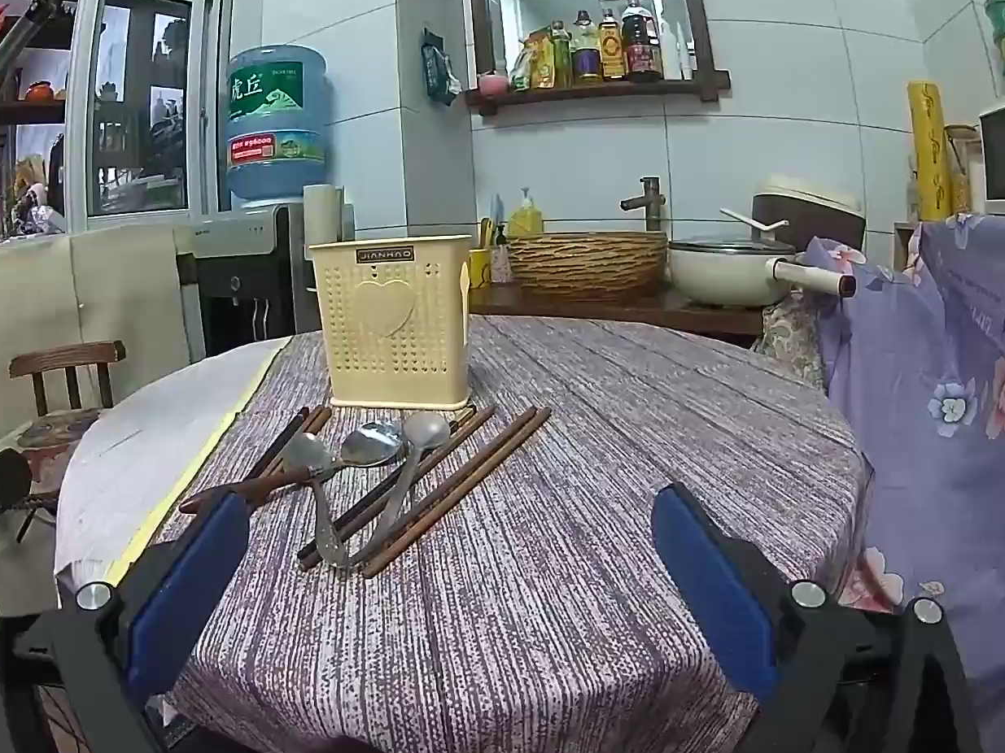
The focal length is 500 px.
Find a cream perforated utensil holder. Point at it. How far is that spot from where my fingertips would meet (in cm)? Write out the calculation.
Where the fingertips would meet: at (451, 484), depth: about 12.9 cm
Cream perforated utensil holder: at (394, 300), depth: about 42.9 cm
Ahead = object depth - fingertip depth = 42.9 - 12.9 = 30.0 cm
Right of the fingertips: about -4.7 cm
Down from the fingertips: about -7.6 cm
Total distance = sqrt(ahead^2 + right^2 + down^2) = sqrt(30.0^2 + (-4.7)^2 + (-7.6)^2) = 31.3 cm
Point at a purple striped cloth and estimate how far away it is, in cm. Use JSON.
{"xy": [525, 667], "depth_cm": 16.0}
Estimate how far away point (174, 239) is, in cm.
110.0
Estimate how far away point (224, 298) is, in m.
1.11
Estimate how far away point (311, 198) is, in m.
1.00
